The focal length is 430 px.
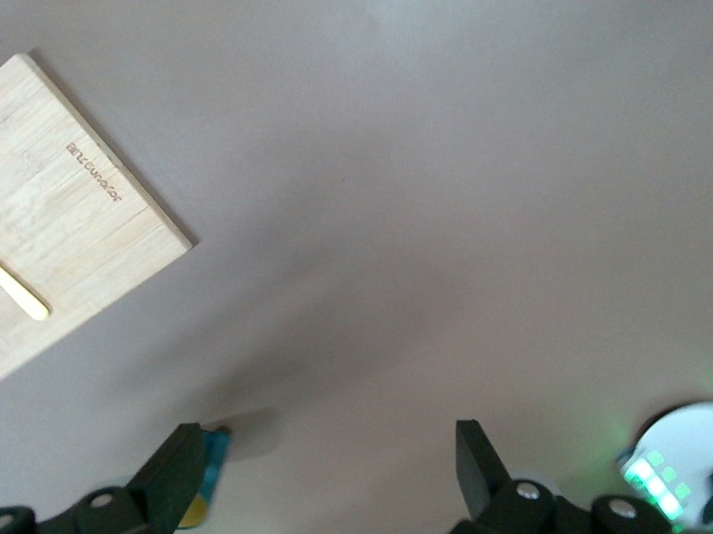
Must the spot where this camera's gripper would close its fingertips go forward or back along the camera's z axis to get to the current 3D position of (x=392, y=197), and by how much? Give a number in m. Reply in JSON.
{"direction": "forward", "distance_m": 0.308}

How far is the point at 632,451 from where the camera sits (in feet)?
2.037

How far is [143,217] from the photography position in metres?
0.464

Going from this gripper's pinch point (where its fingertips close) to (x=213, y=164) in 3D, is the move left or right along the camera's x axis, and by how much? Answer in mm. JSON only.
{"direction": "left", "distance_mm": 144}

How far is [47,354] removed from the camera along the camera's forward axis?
0.552m

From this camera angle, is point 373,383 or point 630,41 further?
point 373,383

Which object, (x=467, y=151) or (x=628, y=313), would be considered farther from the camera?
(x=628, y=313)

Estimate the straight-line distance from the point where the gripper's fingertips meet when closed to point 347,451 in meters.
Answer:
0.506

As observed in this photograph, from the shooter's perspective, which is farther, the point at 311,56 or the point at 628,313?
the point at 628,313

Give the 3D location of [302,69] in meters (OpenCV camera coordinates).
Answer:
(-0.055, -0.195, 0.419)

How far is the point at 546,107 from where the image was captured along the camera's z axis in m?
0.433

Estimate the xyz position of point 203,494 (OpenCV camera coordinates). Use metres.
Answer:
(-0.196, 0.284, 0.537)

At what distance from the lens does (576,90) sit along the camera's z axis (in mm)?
426

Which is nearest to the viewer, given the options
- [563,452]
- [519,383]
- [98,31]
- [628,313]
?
[98,31]

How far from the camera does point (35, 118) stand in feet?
1.382

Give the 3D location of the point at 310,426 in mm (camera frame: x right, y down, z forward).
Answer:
(-69, 223, 608)

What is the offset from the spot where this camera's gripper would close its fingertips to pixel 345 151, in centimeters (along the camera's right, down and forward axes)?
(-0.3, -18.2, 28.8)

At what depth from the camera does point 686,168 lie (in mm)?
457

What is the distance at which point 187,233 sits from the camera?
1.603 ft

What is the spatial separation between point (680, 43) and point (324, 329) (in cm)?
47.5

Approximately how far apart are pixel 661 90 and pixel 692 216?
150 mm

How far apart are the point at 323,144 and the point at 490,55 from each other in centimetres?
18.4

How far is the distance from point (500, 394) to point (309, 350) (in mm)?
267

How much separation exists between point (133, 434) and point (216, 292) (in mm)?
274

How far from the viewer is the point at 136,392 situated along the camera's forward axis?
0.582 m

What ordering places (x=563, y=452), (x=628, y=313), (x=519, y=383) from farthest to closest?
1. (x=563, y=452)
2. (x=519, y=383)
3. (x=628, y=313)

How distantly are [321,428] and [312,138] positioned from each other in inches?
15.65
